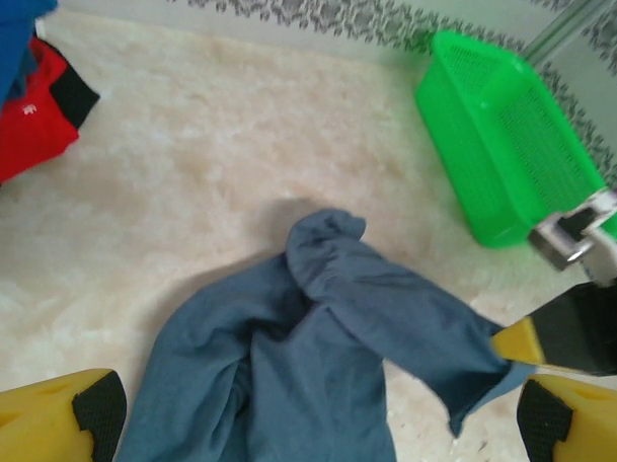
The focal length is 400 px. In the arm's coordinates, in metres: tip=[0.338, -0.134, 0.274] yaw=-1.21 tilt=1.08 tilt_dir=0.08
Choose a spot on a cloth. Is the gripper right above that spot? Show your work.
Cloth: pixel (42, 122)
Where the gripper would land: (164, 455)
Offset right in the image ≈ -0.151 m
Offset up in the image ≈ 0.241 m
Image right, in the arm's axes = (cos(yaw), sin(yaw)) = (cos(-1.21), sin(-1.21)) = (0.353, -0.936)
Image up, in the arm's axes = (-sin(yaw), cos(yaw)) = (0.936, 0.353)
Move = offset right × image right + offset up × image up = -0.151 × (0.353, -0.936) + 0.241 × (0.936, 0.353) = (0.172, 0.226) m
New position = tip + move = (0.338, -0.134) + (0.172, 0.226) = (0.510, 0.092) m
Length of the move = √(0.172² + 0.226²) = 0.284 m
Lined up (within 0.02 m)? 0.284 ≥ 0.02, so no
